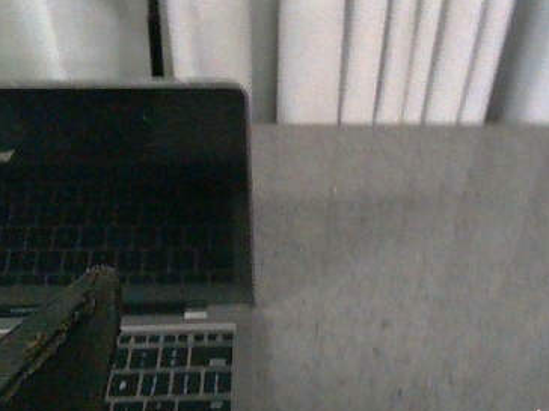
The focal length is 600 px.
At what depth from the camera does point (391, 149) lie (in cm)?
58.3

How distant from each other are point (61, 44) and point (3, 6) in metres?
0.080

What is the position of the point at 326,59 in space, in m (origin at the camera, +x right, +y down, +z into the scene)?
(0.049, -0.138, 0.557)

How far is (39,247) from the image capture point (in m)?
0.372

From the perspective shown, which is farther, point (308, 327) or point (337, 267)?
point (337, 267)

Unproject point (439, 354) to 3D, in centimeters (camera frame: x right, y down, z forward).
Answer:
(11.1, 10.0, 40.9)

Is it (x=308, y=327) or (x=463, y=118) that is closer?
(x=308, y=327)

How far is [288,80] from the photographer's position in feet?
1.927

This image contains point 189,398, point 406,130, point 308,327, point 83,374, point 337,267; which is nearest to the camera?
point 83,374

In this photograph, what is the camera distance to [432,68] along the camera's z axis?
1.873ft

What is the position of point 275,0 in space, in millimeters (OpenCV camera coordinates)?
(1, -194, 554)

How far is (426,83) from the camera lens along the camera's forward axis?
58.3 centimetres

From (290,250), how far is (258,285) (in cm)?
4.3

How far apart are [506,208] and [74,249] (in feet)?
1.170

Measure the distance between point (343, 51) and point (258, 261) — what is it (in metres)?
0.220

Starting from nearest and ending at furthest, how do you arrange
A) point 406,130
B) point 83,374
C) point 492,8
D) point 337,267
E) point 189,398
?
point 83,374, point 189,398, point 337,267, point 492,8, point 406,130

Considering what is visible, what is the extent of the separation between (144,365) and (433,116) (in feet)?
1.255

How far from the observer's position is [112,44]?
22.99 inches

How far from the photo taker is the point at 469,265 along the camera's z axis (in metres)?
0.470

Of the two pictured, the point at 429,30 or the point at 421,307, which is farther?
the point at 429,30

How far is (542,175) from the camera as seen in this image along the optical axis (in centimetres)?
55.5

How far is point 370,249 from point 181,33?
0.824 ft

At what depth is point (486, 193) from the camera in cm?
53.5
